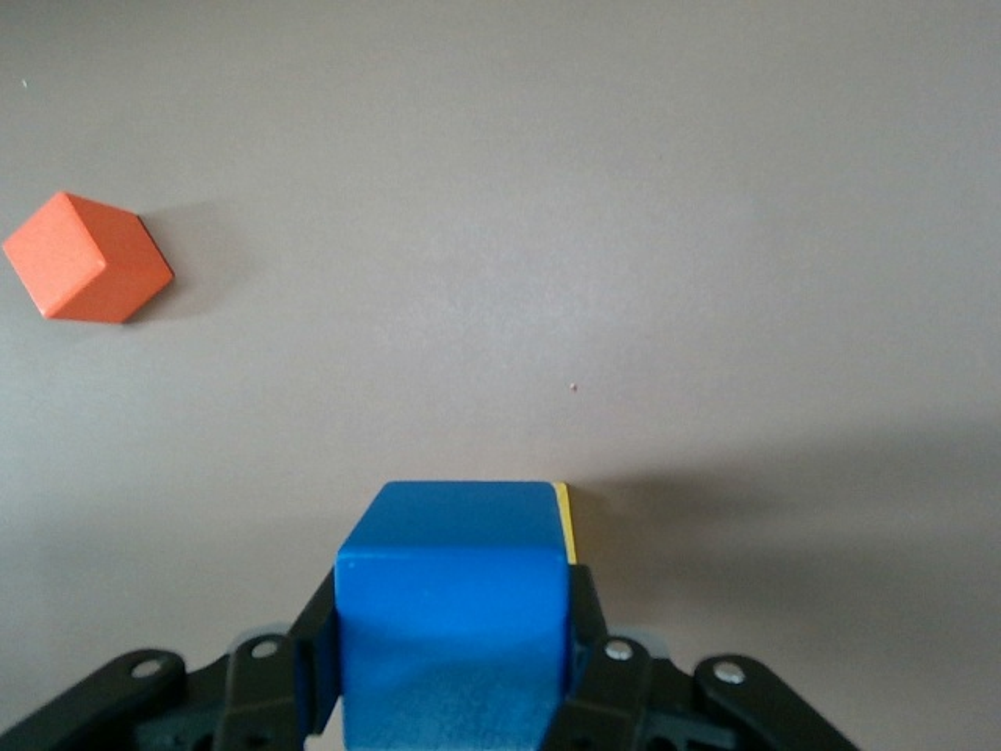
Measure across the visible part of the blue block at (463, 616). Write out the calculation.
Physical size ≈ 4.9 cm
Edge pixels: (340, 616), (568, 616)
Size in pixels = 568 - 340 = 228 px
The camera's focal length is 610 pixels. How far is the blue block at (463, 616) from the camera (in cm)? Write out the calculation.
Depth = focal length × physical size / size in pixels = 610 × 4.9 / 228 = 13.1 cm
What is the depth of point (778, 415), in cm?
28.6
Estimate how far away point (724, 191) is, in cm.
29.0
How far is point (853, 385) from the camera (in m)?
0.279
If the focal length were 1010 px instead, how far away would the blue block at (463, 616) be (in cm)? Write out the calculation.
Depth = focal length × physical size / size in pixels = 1010 × 4.9 / 228 = 21.7 cm
